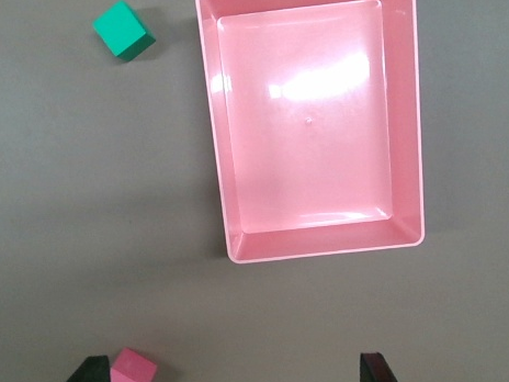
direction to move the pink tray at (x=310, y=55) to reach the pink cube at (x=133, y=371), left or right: left
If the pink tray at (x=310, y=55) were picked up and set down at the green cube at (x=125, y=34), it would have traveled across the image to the left.
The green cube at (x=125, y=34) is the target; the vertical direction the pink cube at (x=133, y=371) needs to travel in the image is up.
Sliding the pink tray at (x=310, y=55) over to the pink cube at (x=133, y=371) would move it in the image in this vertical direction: down.
